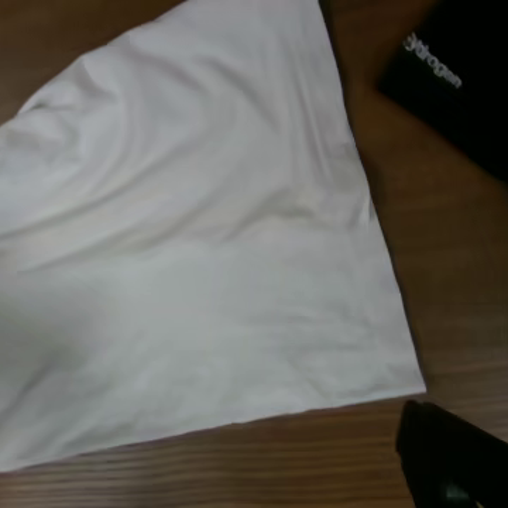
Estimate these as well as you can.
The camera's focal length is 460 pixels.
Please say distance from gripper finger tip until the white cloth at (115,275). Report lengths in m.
0.296 metres
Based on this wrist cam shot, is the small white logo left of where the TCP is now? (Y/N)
N
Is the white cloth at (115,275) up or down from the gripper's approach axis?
down
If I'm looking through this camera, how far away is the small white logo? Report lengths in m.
0.298 metres
